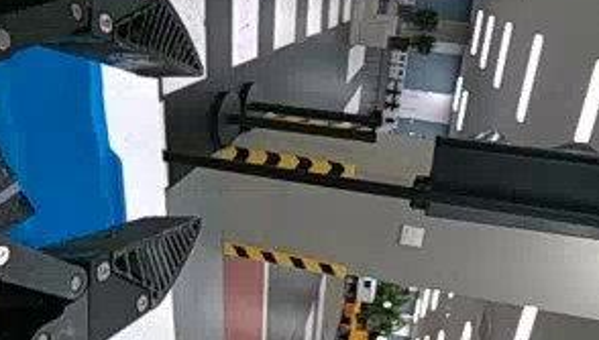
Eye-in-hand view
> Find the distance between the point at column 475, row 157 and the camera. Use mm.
Its depth is about 1596 millimeters.
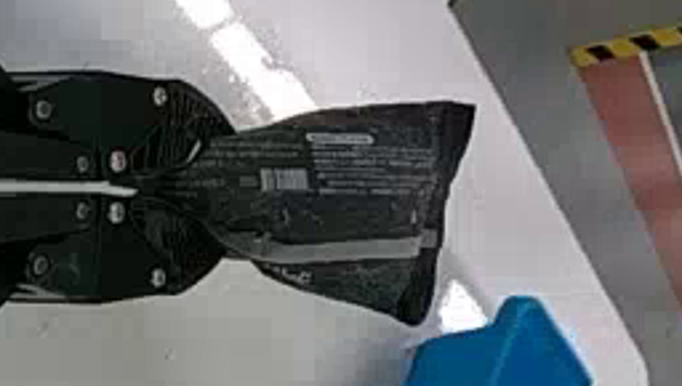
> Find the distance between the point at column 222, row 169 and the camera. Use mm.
Its depth is about 147 millimeters.
